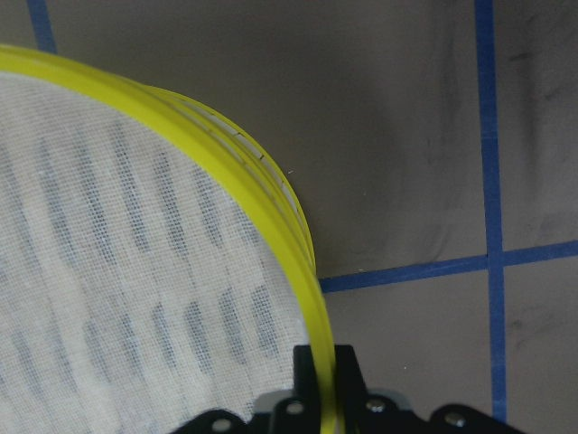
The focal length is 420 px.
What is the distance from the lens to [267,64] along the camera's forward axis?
0.234m

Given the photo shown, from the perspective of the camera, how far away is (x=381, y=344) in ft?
0.899

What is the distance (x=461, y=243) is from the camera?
260 millimetres

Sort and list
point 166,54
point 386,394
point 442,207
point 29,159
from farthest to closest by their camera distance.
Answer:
point 442,207 → point 166,54 → point 29,159 → point 386,394

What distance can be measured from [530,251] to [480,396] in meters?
0.106

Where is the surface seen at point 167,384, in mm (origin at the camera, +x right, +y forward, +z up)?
(-52, 171, -70)

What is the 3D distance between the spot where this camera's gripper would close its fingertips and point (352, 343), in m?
0.119

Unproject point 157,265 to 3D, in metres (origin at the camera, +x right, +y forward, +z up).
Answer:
(-0.054, 0.165, -0.020)

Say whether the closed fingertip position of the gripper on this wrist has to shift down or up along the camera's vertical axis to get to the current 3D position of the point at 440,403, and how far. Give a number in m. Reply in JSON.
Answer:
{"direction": "down", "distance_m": 0.070}

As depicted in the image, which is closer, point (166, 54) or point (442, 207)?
point (166, 54)

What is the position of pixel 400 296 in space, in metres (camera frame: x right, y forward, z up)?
(0.068, 0.267, -0.052)

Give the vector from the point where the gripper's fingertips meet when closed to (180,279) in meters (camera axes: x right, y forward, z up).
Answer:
(-0.056, 0.006, 0.034)

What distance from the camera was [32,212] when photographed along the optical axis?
159mm

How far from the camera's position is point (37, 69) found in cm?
10.3

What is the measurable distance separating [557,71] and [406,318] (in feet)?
0.564

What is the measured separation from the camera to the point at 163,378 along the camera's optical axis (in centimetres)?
17.1

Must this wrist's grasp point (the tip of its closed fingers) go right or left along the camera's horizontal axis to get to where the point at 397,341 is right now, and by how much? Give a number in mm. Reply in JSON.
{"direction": "right", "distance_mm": 57}

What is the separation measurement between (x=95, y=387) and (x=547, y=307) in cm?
26.7

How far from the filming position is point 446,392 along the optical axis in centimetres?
28.3

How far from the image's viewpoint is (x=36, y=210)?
0.159 metres

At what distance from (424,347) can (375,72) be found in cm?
17.7

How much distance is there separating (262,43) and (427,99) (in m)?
0.099

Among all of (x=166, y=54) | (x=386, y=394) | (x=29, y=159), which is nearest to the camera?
(x=386, y=394)

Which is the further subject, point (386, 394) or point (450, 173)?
point (450, 173)

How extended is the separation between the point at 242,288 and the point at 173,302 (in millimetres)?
29

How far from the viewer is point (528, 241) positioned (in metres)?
0.261
